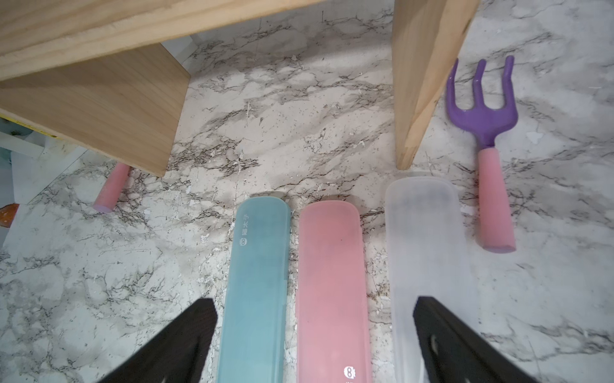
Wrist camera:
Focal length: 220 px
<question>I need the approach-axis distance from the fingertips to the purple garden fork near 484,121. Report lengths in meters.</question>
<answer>Only counting the approach direction, the purple garden fork near 484,121 is forward of the fingertip plane by 0.198 meters.</answer>
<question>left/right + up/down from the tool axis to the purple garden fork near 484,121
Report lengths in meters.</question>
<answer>Aiming the tool tip at the purple garden fork near 484,121 without moving forward requires 0.200 meters to the right and 0.043 meters up.</answer>
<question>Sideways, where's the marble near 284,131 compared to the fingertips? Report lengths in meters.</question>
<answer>The lateral shift required before the jaws line up with the marble near 284,131 is 0.044 meters to the left.</answer>
